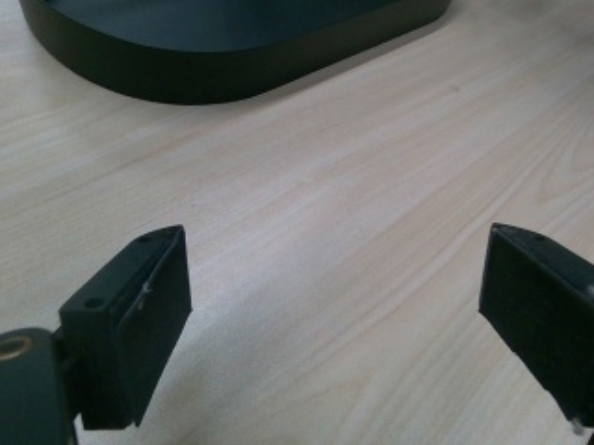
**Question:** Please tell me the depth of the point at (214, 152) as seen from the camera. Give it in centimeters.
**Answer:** ~17.5 cm

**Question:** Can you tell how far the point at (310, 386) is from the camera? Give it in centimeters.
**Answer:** ~13.6 cm

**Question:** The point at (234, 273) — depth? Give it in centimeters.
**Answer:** ~15.0 cm

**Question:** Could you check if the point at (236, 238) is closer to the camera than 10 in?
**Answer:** Yep

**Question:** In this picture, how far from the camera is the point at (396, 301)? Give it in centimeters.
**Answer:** ~15.9 cm

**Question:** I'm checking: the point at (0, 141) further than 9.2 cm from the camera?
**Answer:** Yep

